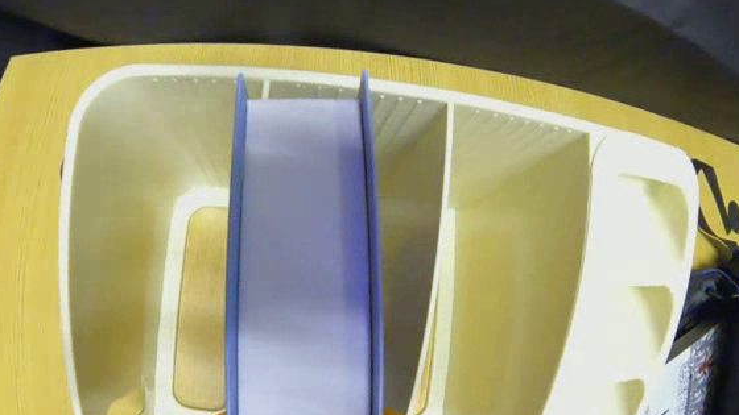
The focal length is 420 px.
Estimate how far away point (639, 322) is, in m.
0.177
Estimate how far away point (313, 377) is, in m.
0.100
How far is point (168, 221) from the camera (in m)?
0.306
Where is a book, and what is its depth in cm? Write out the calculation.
Location: (305, 320)
Opposite edges: (225, 344), (381, 341)
Apparent size = √((381 - 225)² + (344 - 341)²) = 156 px
Physical size ≈ 4.0 cm
Distance from the camera = focal length · physical size / apparent size = 420 · 4.0 / 156 = 10.8 cm
